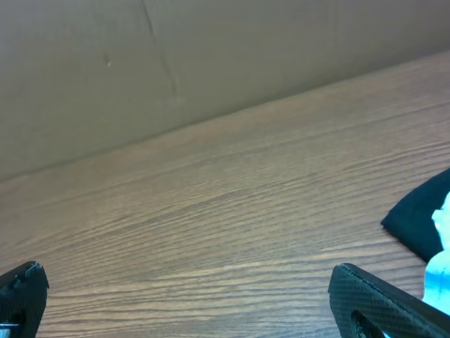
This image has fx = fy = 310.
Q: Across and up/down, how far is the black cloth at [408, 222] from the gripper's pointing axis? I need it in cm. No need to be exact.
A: Shift 19 cm to the right and 8 cm down.
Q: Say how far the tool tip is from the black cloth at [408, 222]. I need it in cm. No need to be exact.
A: I estimate 26 cm.
